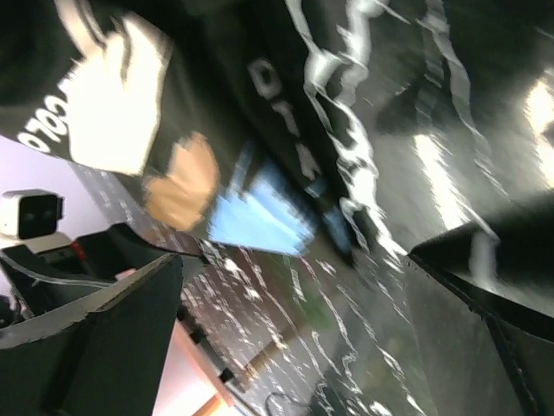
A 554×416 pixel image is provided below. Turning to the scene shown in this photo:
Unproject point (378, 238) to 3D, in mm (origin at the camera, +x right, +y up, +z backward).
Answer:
(41, -12, -156)

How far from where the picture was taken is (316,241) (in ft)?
0.544

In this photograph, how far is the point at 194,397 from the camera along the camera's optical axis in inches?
32.10

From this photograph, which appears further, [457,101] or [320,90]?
[320,90]

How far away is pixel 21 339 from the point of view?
74 mm

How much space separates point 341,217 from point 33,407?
0.400 feet

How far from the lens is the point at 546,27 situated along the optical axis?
76mm

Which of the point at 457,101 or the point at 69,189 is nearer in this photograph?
the point at 457,101

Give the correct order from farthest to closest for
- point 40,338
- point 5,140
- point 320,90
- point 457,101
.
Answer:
point 5,140 → point 320,90 → point 457,101 → point 40,338

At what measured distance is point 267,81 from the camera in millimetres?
143

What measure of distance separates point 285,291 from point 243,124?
15.2cm

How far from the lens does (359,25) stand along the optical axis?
0.109 meters

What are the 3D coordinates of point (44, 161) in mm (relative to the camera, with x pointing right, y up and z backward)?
(-432, 87, -743)

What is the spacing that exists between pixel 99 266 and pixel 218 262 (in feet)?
0.408

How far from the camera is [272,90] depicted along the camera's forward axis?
0.144 metres

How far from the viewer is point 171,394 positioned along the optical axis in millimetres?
792

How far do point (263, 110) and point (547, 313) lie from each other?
0.113 metres

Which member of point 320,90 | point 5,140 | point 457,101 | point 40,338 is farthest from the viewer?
point 5,140

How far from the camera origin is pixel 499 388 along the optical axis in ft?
0.251

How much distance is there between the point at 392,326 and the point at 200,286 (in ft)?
1.027

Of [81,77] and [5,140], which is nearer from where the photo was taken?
[81,77]

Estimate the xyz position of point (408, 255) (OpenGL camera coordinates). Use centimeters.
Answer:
(4.8, -1.7, -14.0)

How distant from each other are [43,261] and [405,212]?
305mm
